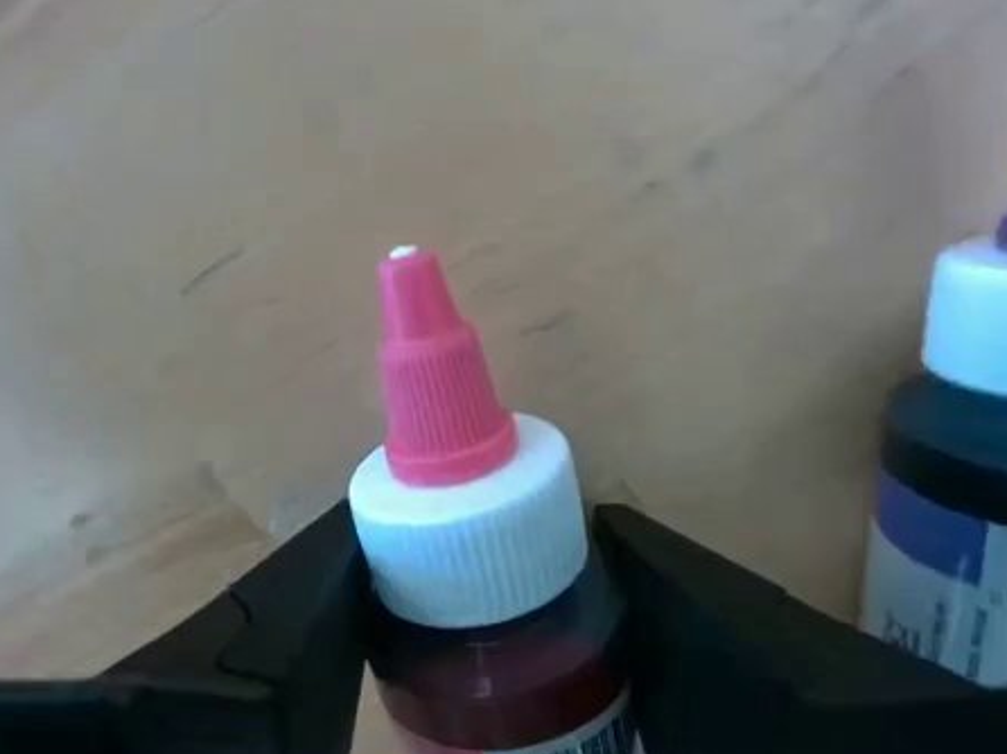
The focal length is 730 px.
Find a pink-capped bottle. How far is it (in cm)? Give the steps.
Position in the image: (497, 658)
Edges: (365, 552), (583, 514)
Apparent size = √((583 - 365)² + (552 - 514)²) = 221 px
Actual size ≈ 2.5 cm
Distance = focal length · actual size / apparent size = 730 · 2.5 / 221 = 8.3 cm
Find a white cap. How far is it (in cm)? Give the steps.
Position in the image: (473, 545)
Edges: (363, 552), (579, 503)
Apparent size = √((579 - 363)² + (552 - 503)²) = 221 px
Actual size ≈ 2.5 cm
Distance = focal length · actual size / apparent size = 730 · 2.5 / 221 = 8.3 cm
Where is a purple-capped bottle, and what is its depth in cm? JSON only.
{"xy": [1001, 542], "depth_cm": 8.3}
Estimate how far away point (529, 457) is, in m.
0.081
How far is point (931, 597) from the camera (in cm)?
9.1
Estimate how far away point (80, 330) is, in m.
0.094
